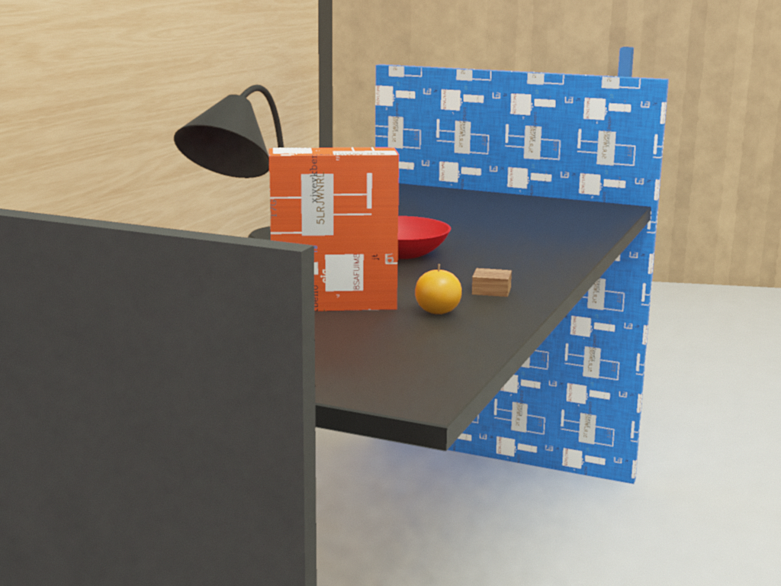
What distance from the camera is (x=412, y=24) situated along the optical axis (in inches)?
149.50

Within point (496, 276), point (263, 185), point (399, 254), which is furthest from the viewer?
point (263, 185)

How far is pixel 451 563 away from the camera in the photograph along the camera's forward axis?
209.3 cm

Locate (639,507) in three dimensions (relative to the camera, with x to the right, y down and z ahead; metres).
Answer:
(0.514, 0.441, 2.316)

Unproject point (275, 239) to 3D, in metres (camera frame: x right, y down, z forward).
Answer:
(-0.156, -0.073, 1.524)

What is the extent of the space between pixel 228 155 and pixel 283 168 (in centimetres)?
25.7

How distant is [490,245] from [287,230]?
20.17 inches

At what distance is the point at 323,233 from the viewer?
152.9cm

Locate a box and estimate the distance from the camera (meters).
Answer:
(341, 220), 1.527 meters

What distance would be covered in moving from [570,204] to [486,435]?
0.584 meters

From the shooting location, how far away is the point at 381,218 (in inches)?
60.31

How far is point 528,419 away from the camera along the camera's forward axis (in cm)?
247.2

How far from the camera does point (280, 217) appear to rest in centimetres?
151.6

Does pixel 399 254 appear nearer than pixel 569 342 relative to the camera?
Yes

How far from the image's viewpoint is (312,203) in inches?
59.66

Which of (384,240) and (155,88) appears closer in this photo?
(384,240)

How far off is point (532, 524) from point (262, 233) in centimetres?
82.1

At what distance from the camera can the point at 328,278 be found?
1548 mm
